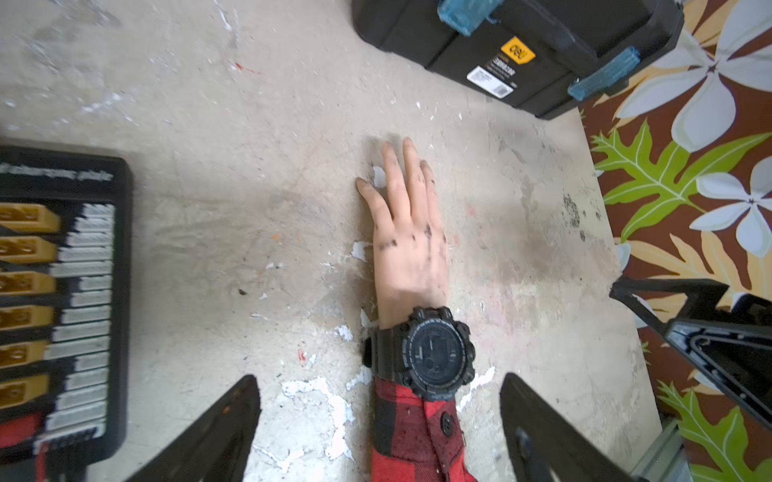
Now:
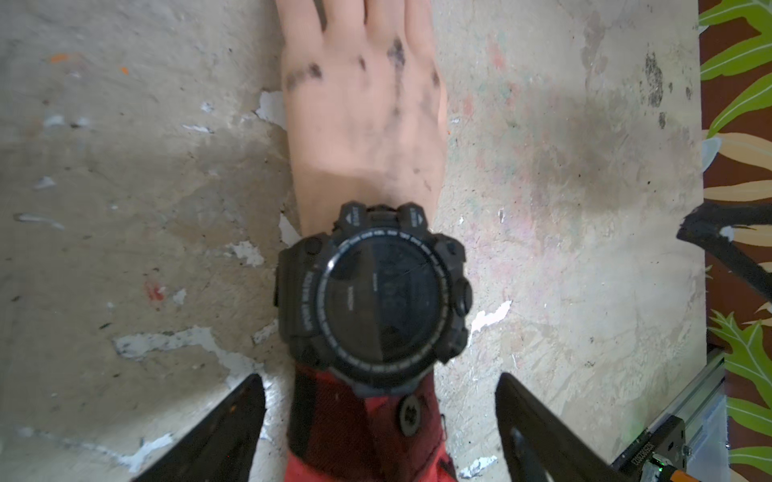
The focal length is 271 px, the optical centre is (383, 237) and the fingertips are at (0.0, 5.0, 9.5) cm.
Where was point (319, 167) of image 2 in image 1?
[395, 287]
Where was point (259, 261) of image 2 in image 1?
[350, 337]
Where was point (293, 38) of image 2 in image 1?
[381, 226]
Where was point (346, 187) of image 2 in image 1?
[409, 297]
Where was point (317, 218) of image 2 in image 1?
[395, 313]
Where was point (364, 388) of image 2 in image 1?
[431, 394]
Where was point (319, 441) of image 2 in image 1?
[399, 441]
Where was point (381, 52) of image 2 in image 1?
[421, 231]
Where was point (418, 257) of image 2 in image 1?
[449, 332]
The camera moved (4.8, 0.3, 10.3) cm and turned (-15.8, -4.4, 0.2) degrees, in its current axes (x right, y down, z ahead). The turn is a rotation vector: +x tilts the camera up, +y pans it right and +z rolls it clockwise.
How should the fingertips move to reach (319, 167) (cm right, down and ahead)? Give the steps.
Same point in image 1: (395, 287)
Lens distortion: small
With the camera's turn undone = (395, 287) rotated by (15.8, 4.4, -0.2) degrees = (416, 212)
Disparity in x = 416 - 319 = 97 px
Pixels from centre = 416 - 383 = 33 px
Depth = (focal length * move right - pixels from centre * move ahead) / disparity = (271 * 4.8 - 33 * 10.3) / 97 = (1300.8 - 339.9) / 97 = 960.9 / 97 = 9.9 cm
Right of the camera ≈ -2.3 cm
Down from the camera ≈ -2.4 cm
Offset = (right, down, depth) - fingertips = (-2.3, -2.4, 9.9) - (0.0, 5.0, 9.5) = (-2.3, -7.4, 0.4) cm
Is that point where the fingertips would close? no
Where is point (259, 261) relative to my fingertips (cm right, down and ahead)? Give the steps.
Same point in image 1: (350, 337)
Lens distortion: small
With the camera's turn undone = (350, 337) rotated by (15.8, 4.4, -0.2) degrees = (373, 258)
Disparity in x = 373 - 259 = 114 px
Pixels from centre = 373 - 383 = -10 px
Depth = (focal length * move right - pixels from centre * move ahead) / disparity = (271 * 4.8 - (-10) * 10.3) / 114 = (1300.8 - (-103)) / 114 = 1403.8 / 114 = 12.3 cm
Right of the camera = (x - centre x) * depth / focal length = (259 - 383) * 12.3 / 271 = -5.6 cm
Down from the camera = (y - centre y) * depth / focal length = (261 - 237) * 12.3 / 271 = 1.1 cm
Offset = (right, down, depth) - fingertips = (-5.6, 1.1, 12.3) - (0.0, 5.0, 9.5) = (-5.6, -3.9, 2.8) cm
Is that point where the fingertips would close? no
